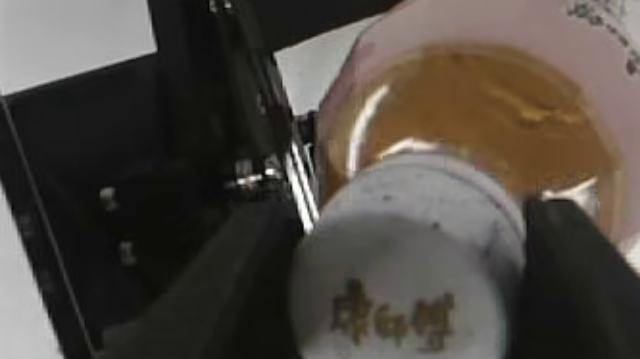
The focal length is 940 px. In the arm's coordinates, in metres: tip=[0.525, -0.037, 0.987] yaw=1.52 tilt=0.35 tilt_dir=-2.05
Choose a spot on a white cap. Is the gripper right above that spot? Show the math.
White cap: pixel (404, 311)
Going straight down, the gripper lands at: (408, 272)
Error right in the image ≈ 0.004 m
Error up in the image ≈ 0.002 m
Image right, in the arm's axes = (cos(yaw), sin(yaw)) = (cos(1.52), sin(1.52)) = (0.051, 0.999)
Image up, in the arm's axes = (-sin(yaw), cos(yaw)) = (-0.999, 0.051)
Move = error right · image right + error up · image up = 0.004 · (0.051, 0.999) + 0.002 · (-0.999, 0.051) = (-0.002, 0.004) m
New position = tip + move = (0.525, -0.037) + (-0.002, 0.004) = (0.523, -0.033) m
Length of the move = √((-0.002)² + 0.004²) = 0.004 m
Lined up (within 0.02 m)? 0.004 < 0.02, so yes
